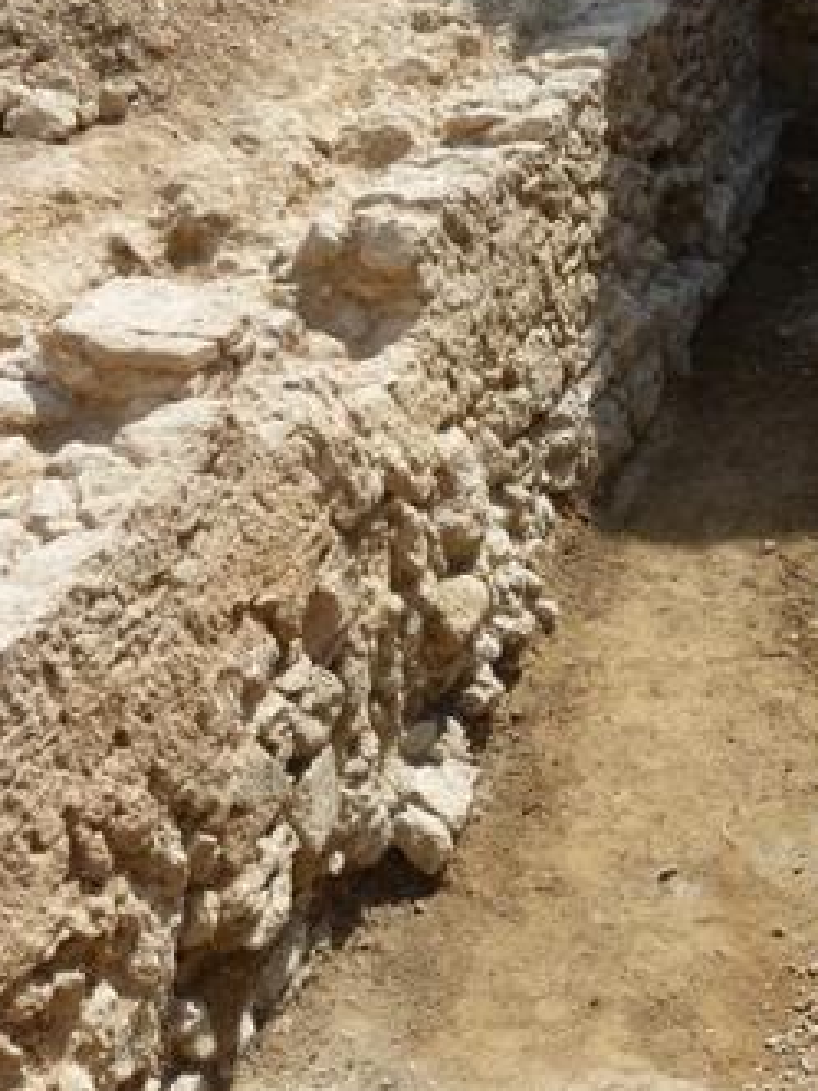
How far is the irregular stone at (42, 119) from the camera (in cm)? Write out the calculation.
Edges: (2, 121), (82, 121)
Physical size ≈ 26.5 cm
Size in the image = 82 − 2 = 80 px
Focal length ≈ 1740 px
Depth = focal length × physical size ÷ size in the image = 1740 × 26.5 ÷ 80 = 576.4 cm
